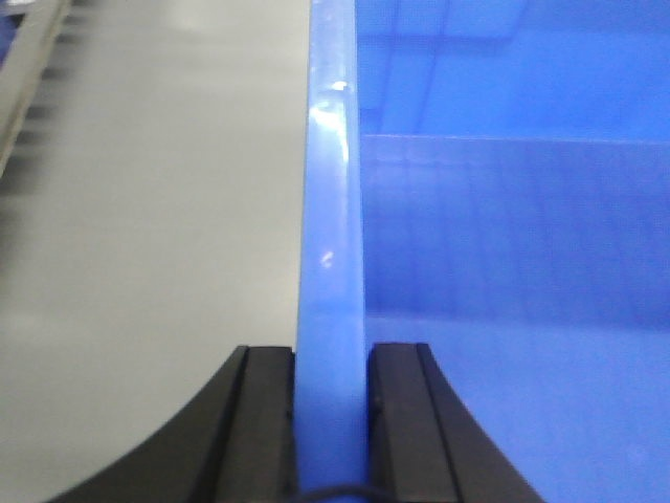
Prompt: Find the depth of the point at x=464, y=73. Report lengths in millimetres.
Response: It's 308 mm away.

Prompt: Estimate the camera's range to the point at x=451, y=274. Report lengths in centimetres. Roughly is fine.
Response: Maybe 30 cm.

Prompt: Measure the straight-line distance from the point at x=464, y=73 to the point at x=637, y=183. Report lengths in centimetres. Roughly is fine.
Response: Somewhere around 14 cm.

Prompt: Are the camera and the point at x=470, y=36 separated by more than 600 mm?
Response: No.

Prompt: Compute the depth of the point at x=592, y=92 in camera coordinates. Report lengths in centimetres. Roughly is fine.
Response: Roughly 33 cm from the viewpoint.

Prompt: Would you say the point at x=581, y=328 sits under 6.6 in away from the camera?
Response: No.

